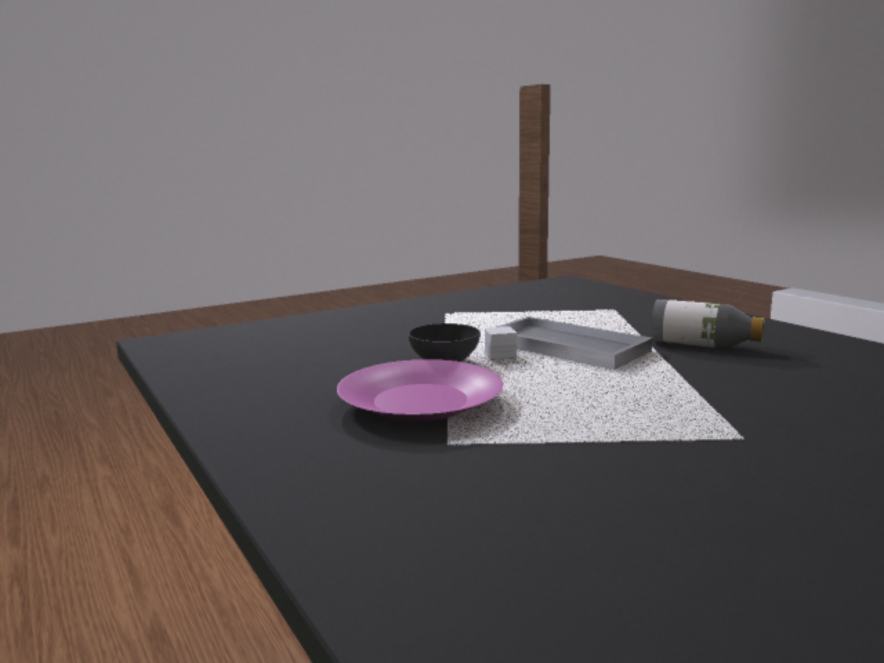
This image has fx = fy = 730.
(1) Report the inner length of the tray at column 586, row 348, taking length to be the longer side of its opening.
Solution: 17.8 cm.
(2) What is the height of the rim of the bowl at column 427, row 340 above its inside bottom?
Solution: 3.4 cm.
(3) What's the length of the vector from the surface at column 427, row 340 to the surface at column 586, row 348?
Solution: 19.8 cm.
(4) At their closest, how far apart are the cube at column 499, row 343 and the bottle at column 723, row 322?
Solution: 18.3 cm.
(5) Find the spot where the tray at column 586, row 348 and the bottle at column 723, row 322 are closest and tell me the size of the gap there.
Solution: 2.4 cm.
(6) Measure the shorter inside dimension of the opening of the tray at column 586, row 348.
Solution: 8.2 cm.
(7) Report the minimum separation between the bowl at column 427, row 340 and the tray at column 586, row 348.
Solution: 5.9 cm.
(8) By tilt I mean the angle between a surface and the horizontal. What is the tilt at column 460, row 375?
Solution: 26 degrees.
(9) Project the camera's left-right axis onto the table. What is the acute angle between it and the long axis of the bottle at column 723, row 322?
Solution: 27 degrees.
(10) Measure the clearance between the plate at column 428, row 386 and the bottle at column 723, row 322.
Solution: 26.7 cm.
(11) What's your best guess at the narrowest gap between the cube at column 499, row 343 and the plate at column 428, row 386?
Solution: 8.1 cm.
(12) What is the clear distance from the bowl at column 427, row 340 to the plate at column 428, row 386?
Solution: 1.6 cm.
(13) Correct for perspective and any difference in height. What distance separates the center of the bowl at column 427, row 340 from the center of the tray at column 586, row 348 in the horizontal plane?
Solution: 16.9 cm.
